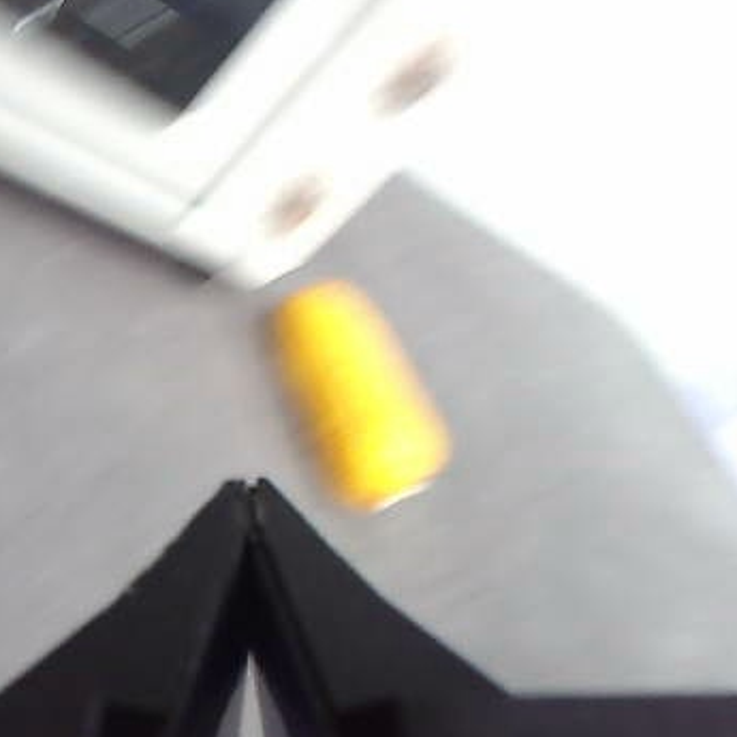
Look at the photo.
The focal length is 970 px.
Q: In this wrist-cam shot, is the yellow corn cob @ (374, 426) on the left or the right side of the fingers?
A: right
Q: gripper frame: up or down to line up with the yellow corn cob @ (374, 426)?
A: down
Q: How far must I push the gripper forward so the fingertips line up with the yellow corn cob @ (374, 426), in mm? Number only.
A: 283
